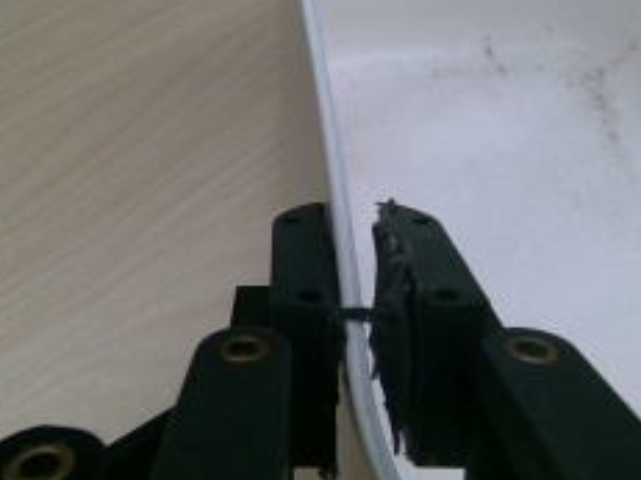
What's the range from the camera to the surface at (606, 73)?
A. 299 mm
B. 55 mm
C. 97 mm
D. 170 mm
A. 299 mm
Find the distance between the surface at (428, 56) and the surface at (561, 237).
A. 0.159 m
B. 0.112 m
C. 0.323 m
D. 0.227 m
B. 0.112 m
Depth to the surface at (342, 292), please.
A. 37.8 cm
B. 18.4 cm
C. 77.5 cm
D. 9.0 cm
D. 9.0 cm
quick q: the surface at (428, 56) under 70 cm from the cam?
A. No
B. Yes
B. Yes
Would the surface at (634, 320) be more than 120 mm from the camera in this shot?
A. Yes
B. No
A. Yes
